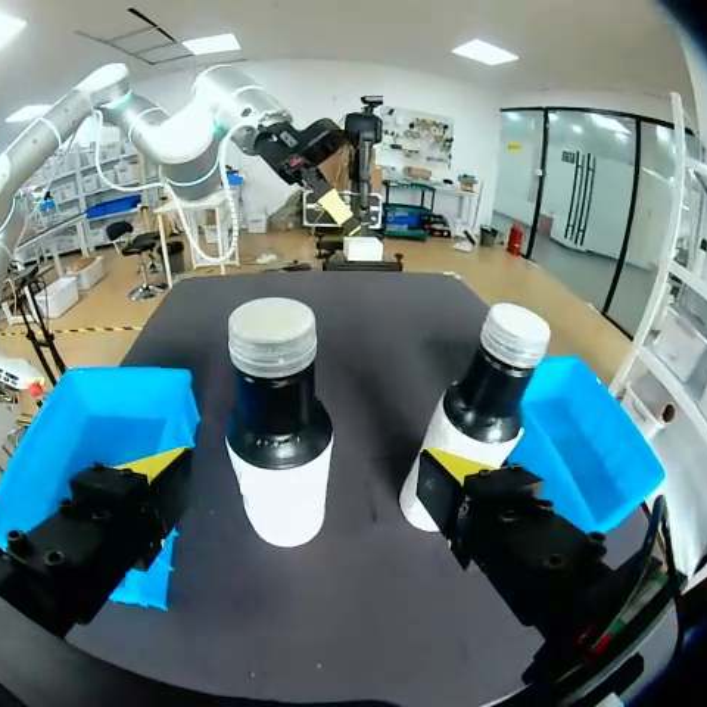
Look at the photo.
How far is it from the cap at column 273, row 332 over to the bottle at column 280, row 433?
Roughly 5.3 cm in a straight line.
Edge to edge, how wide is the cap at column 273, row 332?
That'd be about 3.7 cm.
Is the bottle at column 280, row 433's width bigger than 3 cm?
Yes.
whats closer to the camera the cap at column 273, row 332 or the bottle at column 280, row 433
Going with the cap.
